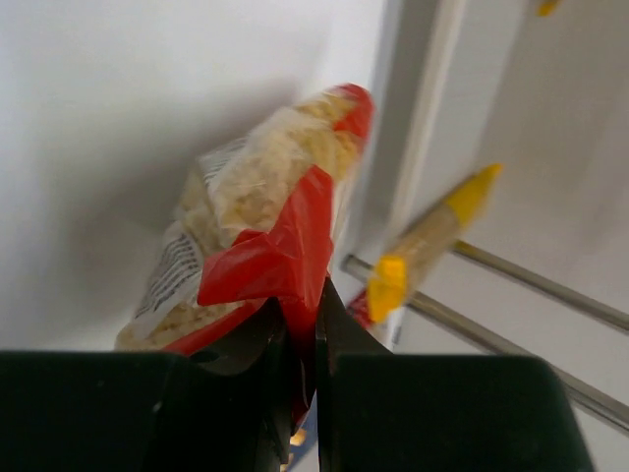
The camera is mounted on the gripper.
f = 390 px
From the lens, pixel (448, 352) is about 0.79 metres away.
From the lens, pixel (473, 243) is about 0.65 metres away.
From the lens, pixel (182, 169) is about 0.25 metres away.
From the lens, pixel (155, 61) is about 0.21 metres away.
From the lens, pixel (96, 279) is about 0.24 metres away.
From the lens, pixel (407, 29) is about 0.36 metres away.
